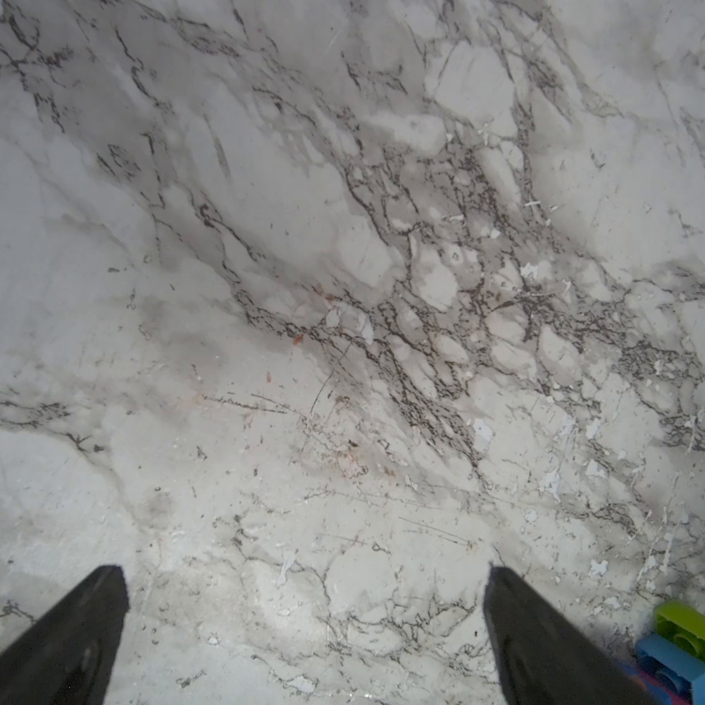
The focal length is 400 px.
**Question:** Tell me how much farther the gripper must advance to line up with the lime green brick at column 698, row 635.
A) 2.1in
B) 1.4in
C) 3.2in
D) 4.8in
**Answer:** C)

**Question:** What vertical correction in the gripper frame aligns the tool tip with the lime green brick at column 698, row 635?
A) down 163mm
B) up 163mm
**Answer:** A)

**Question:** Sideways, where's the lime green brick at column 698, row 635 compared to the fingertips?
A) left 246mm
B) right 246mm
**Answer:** B)

